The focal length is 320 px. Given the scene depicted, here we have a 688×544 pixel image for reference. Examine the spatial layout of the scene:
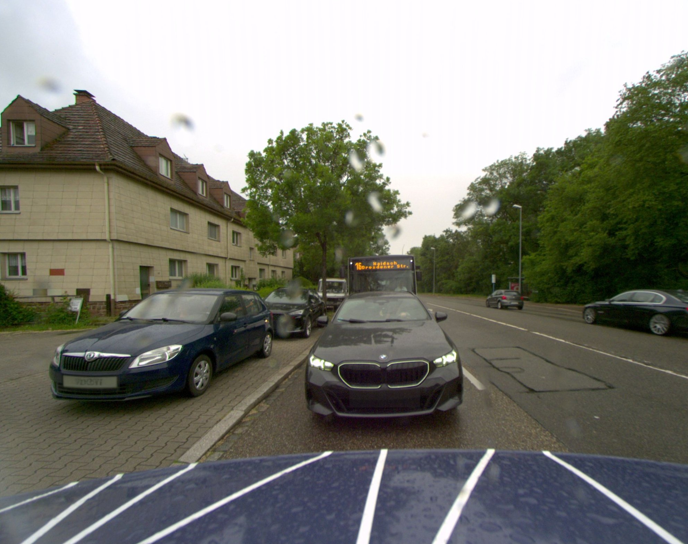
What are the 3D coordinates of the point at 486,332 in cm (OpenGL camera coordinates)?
(502, -211, -1038)

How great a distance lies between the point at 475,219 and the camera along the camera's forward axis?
55.3 m

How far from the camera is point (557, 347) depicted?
7.42 m

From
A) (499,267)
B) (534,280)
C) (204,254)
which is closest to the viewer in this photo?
(204,254)

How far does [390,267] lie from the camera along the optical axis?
11421 millimetres

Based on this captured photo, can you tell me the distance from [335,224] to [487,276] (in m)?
40.7

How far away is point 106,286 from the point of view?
1439cm

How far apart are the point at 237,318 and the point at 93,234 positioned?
1189 cm

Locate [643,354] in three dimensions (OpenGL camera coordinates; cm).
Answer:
(707, -191, -645)

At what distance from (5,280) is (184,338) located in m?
15.4

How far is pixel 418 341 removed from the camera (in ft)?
12.9

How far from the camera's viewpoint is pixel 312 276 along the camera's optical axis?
3870 cm

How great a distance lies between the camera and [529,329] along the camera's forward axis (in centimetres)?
1073

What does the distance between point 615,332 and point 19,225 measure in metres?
23.0

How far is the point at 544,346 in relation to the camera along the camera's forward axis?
7616 mm

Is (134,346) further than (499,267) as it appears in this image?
No

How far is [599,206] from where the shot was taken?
65.9ft

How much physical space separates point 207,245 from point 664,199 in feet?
79.9

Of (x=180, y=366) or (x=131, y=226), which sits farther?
(x=131, y=226)

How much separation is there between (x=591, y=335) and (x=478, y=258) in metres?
41.9

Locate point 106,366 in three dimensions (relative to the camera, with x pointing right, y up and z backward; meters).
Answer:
(-2.60, -1.07, -3.86)

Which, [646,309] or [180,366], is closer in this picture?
[180,366]

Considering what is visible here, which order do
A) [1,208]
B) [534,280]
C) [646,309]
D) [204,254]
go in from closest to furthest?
[646,309] → [1,208] → [204,254] → [534,280]
